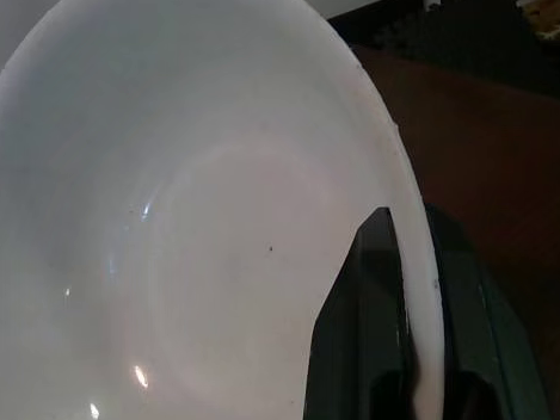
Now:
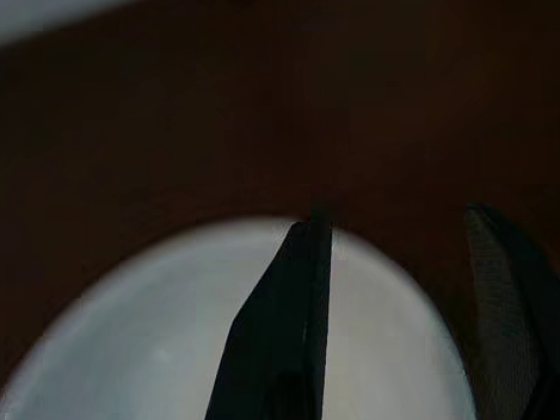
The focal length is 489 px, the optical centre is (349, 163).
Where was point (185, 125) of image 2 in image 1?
hidden
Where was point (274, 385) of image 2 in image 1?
on the gripper
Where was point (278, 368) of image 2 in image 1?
on the gripper
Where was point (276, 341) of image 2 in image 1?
on the gripper
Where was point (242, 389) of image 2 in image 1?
on the gripper
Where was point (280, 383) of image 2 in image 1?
on the gripper
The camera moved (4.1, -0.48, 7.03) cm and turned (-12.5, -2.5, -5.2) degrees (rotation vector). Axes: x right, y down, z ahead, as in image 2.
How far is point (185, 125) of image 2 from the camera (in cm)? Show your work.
Match in image 1: hidden, so can't triangulate
Depth ≈ 30.9 cm
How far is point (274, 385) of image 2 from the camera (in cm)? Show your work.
Match in image 1: it moves with the camera, so can't triangulate
Depth ≈ 6.3 cm
